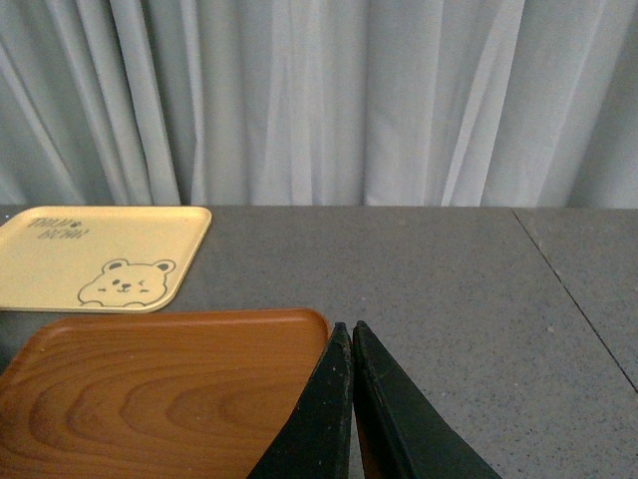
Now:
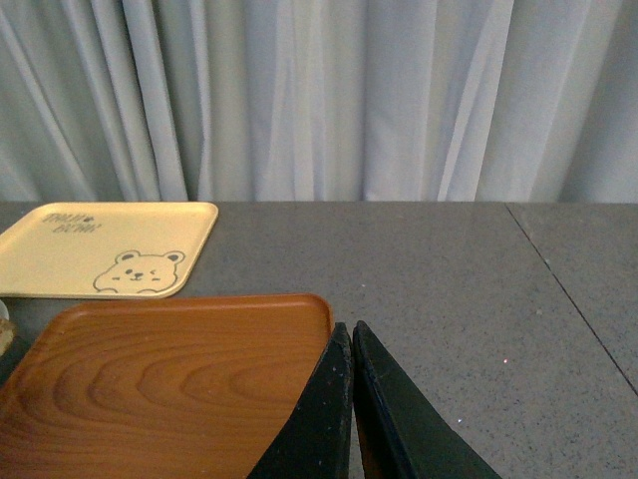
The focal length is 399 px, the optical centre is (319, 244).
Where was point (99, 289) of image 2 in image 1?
[83, 302]
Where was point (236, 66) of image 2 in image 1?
[230, 64]
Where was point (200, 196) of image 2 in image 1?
[193, 199]
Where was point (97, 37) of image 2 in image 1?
[82, 32]
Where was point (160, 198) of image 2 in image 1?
[152, 201]
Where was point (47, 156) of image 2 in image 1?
[32, 157]
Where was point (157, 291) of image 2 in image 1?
[144, 305]
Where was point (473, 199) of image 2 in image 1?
[478, 203]
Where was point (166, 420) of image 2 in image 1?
[151, 451]
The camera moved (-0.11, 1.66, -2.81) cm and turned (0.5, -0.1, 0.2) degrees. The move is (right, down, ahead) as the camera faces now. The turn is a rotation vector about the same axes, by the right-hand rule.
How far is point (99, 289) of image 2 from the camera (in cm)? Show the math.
Match in image 1: (83, 302)
Lens distortion: small
Without the rotation = (83, 302) rotated by (-0.5, 0.1, -0.2) degrees = (84, 306)
Parallax in y = 306 - 289 = 17 px
Pixels from centre = 306 - 244 = 62 px
Depth = (focal length * move down - pixels from centre * move ahead) / parallax = (399 * 1.66 - 62 * (-2.81)) / 17 = (662.34 - (-174.22)) / 17 = 836.56 / 17 = 49.2 cm
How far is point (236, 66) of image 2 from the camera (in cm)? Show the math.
Match in image 1: (230, 64)
Lens distortion: small
Without the rotation = (230, 64) rotated by (-0.5, 0.1, -0.2) degrees = (230, 69)
Parallax in x = 230 - 236 = -6 px, too small to triangulate
Estimated depth ≈ 56.8 cm
